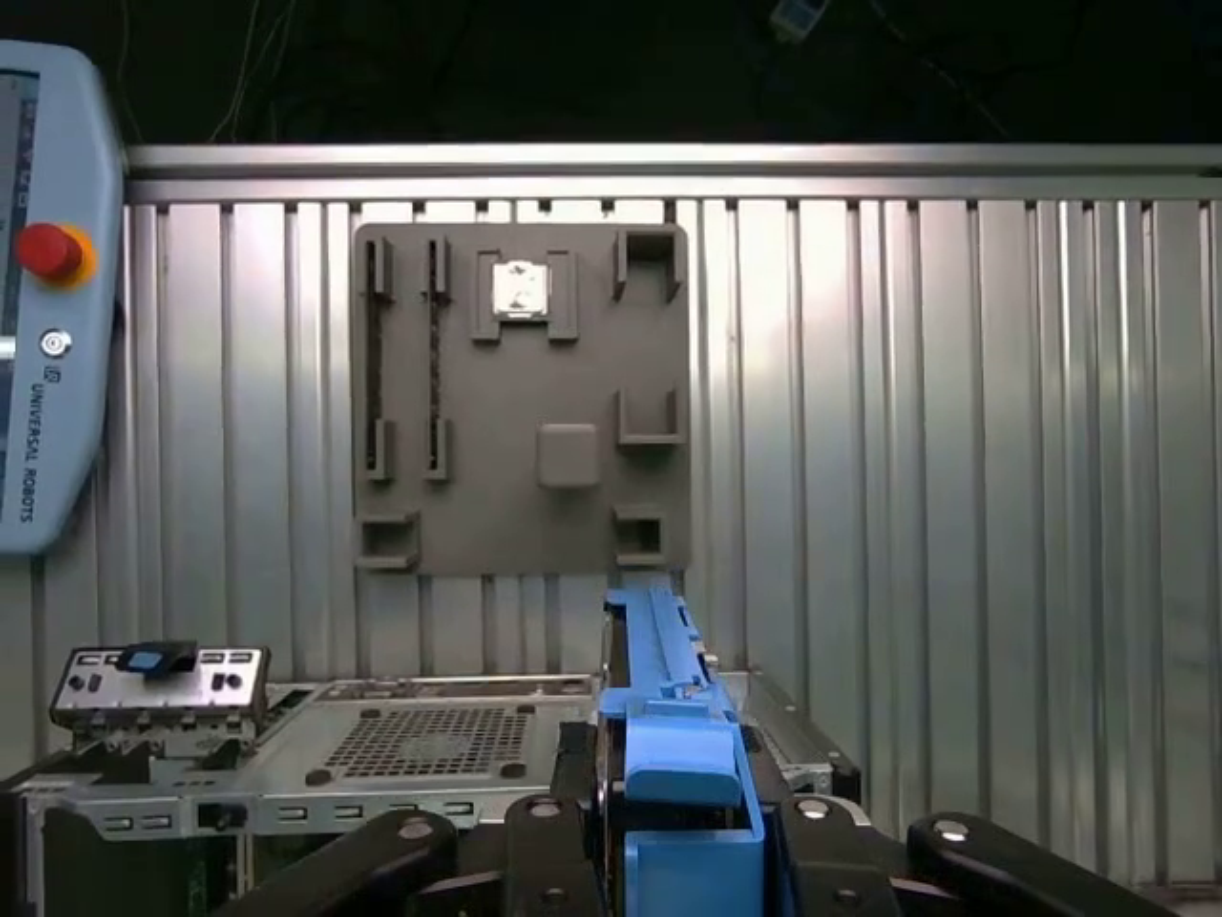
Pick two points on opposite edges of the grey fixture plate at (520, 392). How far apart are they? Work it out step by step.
Physical size ~ 21.6 cm
Edges: (520, 224), (520, 574)
Apparent size = 574 - 224 = 350 px
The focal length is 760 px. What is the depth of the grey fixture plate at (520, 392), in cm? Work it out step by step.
Distance from the camera = focal length * physical size / apparent size = 760 * 21.6 / 350 = 46.9 cm
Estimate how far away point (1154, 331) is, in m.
0.495
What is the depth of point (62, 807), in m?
0.300
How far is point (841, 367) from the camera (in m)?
0.484
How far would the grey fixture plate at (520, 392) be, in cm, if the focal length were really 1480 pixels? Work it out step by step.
Distance from the camera = focal length * physical size / apparent size = 1480 * 21.6 / 350 = 91.3 cm
